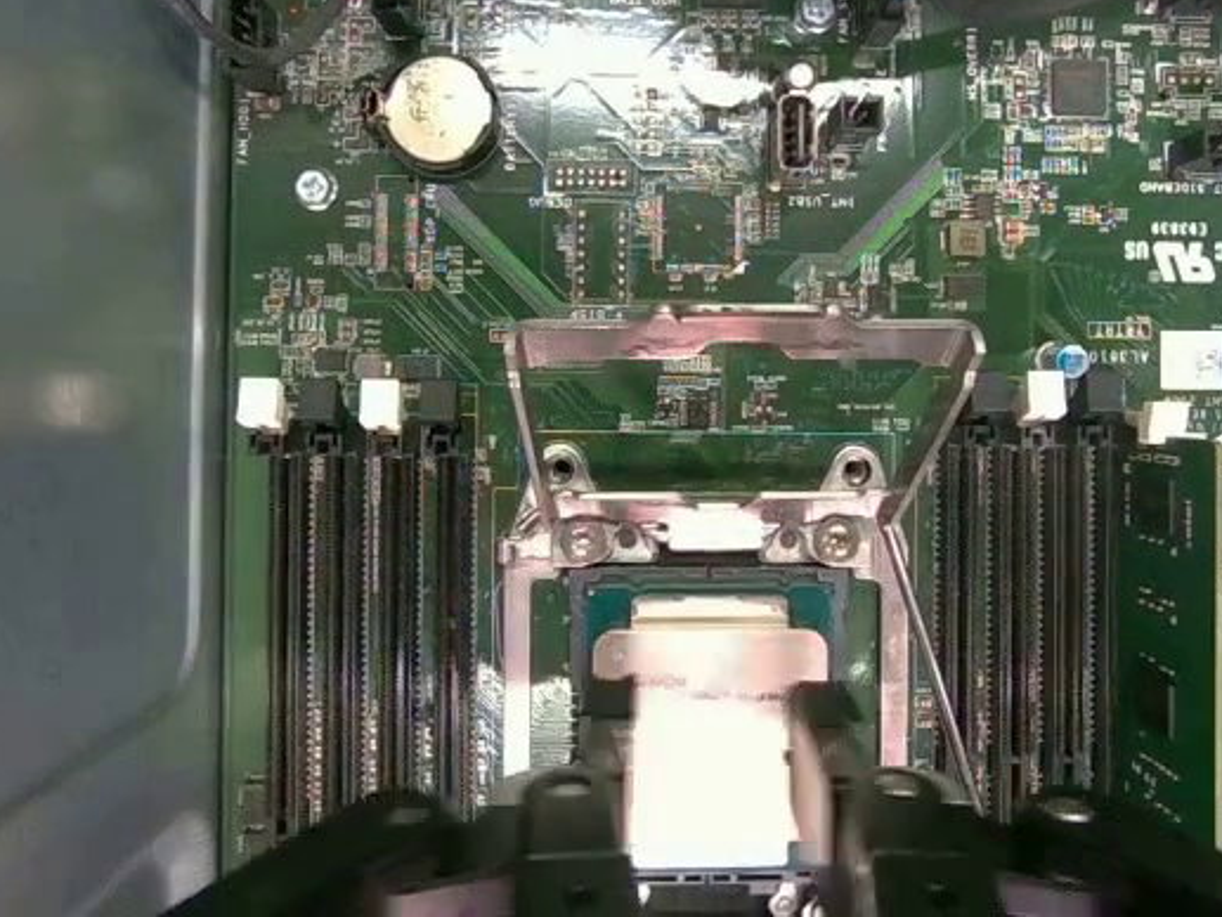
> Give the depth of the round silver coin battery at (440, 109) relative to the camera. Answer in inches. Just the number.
6.8
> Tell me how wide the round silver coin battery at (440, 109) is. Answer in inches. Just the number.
0.9
